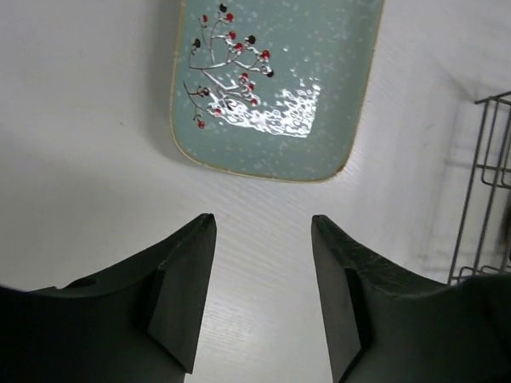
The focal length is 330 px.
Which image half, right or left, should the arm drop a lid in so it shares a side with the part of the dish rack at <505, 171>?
right
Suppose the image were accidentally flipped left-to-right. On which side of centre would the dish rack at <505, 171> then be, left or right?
left
